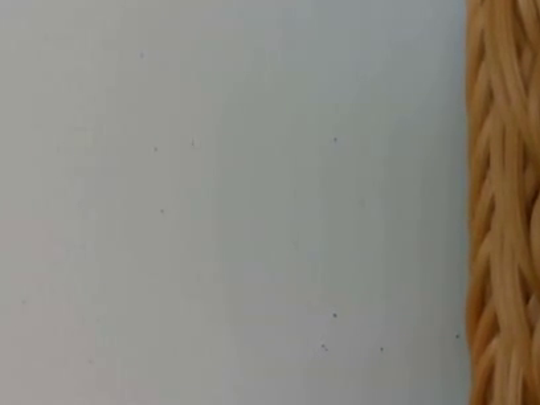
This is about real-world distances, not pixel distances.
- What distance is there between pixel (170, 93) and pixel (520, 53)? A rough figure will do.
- Roughly 4 inches.
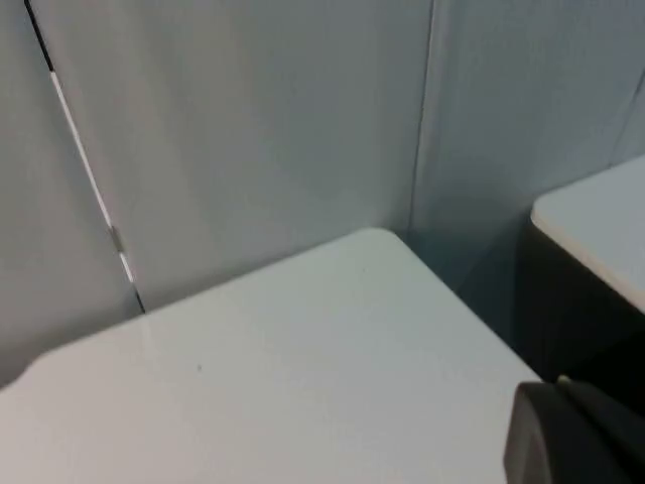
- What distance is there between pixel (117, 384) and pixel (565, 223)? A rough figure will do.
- Roughly 25 inches.
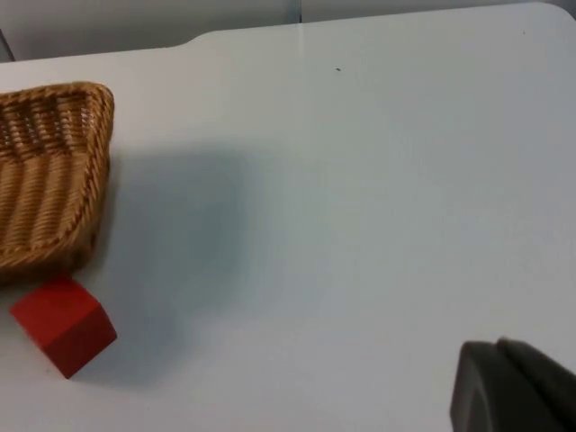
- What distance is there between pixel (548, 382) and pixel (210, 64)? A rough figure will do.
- Roughly 26 inches.
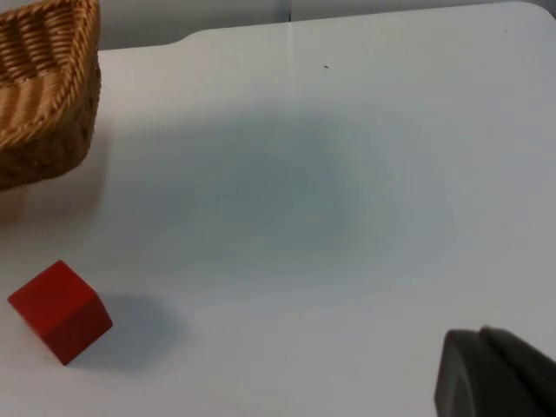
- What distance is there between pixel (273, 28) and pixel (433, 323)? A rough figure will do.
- Roughly 19 inches.
